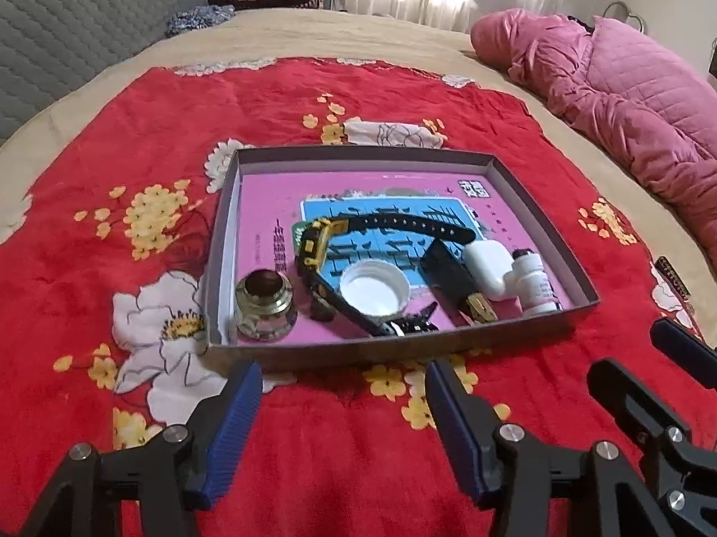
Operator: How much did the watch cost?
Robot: I can't tell the watch's price from a photo.
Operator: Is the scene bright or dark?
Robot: Fairly bright
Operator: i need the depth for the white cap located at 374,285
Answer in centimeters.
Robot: 24.8 cm
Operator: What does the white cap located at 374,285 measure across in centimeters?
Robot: 4.9 cm
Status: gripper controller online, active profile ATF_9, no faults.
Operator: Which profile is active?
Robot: ATF_9
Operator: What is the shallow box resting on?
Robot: It is resting on a red floral blanket.
